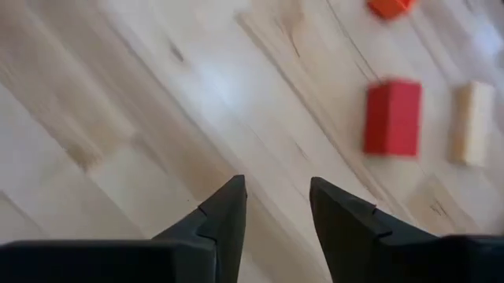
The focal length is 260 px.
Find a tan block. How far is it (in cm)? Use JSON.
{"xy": [472, 123], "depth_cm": 23.0}
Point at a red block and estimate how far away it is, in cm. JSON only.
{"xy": [391, 116], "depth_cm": 19.4}
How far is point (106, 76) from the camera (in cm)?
18.0
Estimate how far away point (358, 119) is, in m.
0.220
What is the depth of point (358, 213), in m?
0.071
